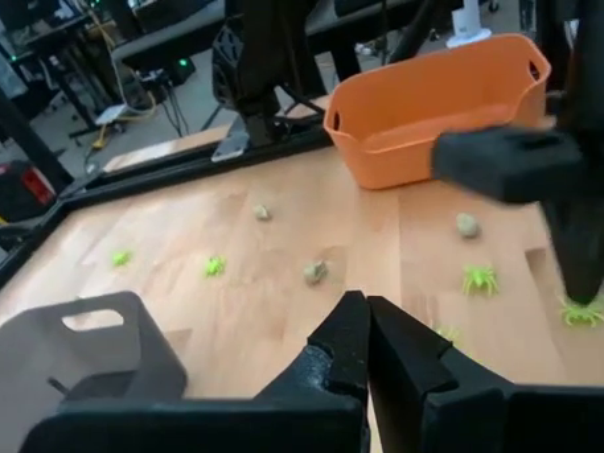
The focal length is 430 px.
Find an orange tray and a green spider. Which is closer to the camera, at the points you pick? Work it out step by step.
Orange tray: pixel (467, 87), depth ≈ 47.9 cm
Green spider: pixel (479, 275), depth ≈ 31.9 cm
Compare the depths: 31.9 < 47.9
Answer: green spider
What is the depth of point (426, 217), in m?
0.393
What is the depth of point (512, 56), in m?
0.442
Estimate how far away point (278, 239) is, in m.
0.446
